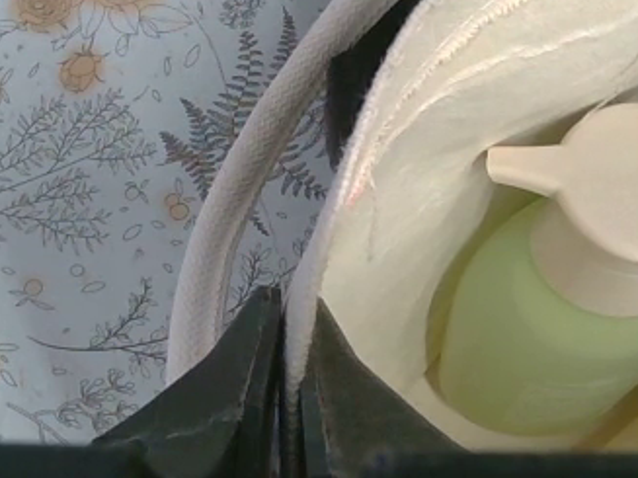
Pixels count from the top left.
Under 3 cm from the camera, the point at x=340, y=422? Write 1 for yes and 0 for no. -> 0
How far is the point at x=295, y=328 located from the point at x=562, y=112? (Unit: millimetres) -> Approximately 115 mm.
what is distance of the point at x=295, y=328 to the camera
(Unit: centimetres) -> Approximately 12.2 cm.
